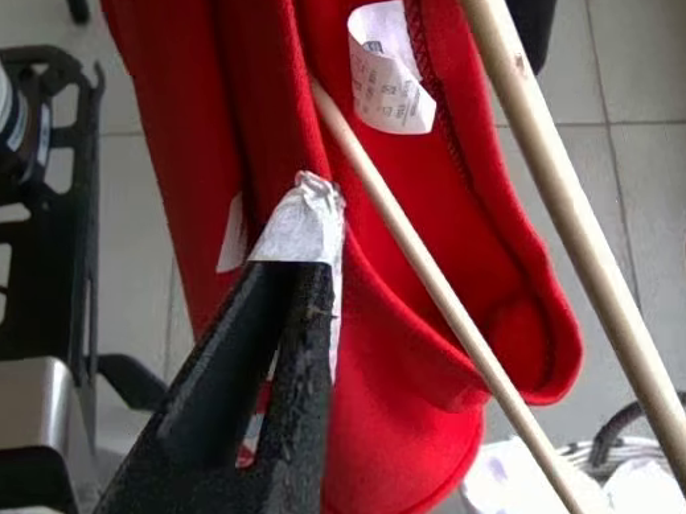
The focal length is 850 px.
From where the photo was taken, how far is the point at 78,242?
1.838 feet

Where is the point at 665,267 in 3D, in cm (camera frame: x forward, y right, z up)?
(111.8, 44.2, -1.4)

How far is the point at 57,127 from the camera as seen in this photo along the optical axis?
59.4 centimetres

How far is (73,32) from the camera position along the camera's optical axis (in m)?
1.342

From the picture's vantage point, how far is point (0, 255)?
1.876 ft

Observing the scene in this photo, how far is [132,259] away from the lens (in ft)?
3.836

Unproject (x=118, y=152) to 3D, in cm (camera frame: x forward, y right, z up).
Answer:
(126.4, -31.3, 15.0)

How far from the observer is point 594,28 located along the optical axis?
4.241 ft

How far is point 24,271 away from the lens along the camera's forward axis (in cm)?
55.3

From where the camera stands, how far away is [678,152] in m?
1.193

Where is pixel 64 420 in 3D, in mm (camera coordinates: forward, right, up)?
(512, -156, -93)

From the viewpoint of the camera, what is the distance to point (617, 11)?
1307 millimetres

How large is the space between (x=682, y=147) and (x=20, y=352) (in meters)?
0.982
